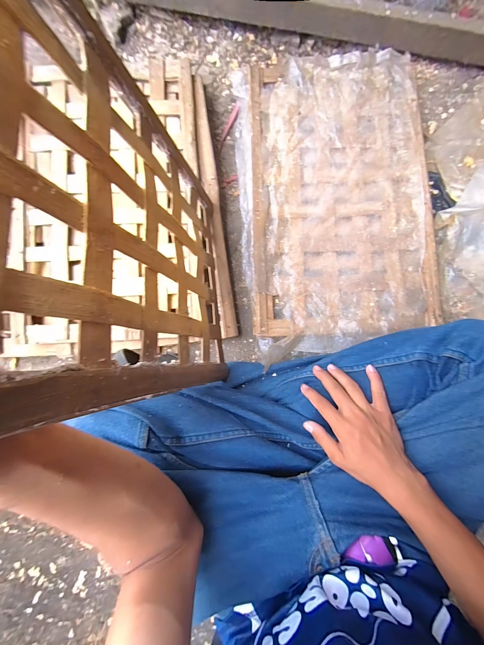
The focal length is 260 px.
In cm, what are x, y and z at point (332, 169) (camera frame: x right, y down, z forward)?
(18.0, -30.7, 51.2)

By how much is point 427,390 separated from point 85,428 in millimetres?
427

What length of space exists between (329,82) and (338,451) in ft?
2.276

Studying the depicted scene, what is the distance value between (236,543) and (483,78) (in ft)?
3.422

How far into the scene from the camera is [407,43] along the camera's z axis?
1.742 feet

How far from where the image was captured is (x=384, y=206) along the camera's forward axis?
0.501 metres

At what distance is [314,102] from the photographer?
523 mm

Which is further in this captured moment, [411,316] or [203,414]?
[411,316]

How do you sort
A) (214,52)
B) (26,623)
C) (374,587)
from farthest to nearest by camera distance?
(214,52) → (26,623) → (374,587)

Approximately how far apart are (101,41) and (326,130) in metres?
0.431

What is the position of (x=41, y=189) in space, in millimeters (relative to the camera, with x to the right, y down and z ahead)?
(-126, -83, 160)

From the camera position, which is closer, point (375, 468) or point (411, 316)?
point (375, 468)

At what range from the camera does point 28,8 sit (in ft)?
0.554

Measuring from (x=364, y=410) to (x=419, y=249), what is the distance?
1.126ft

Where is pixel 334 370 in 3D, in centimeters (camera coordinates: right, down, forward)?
(14.2, 7.4, 39.4)

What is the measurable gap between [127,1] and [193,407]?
0.829 metres

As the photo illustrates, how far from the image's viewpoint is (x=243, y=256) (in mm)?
509

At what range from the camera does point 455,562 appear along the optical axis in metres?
0.275

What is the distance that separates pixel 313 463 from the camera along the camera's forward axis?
38.6 cm

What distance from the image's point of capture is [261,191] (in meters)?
0.496

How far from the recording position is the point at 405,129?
515mm

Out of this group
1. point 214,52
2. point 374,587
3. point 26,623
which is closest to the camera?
point 374,587

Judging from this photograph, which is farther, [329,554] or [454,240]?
[454,240]
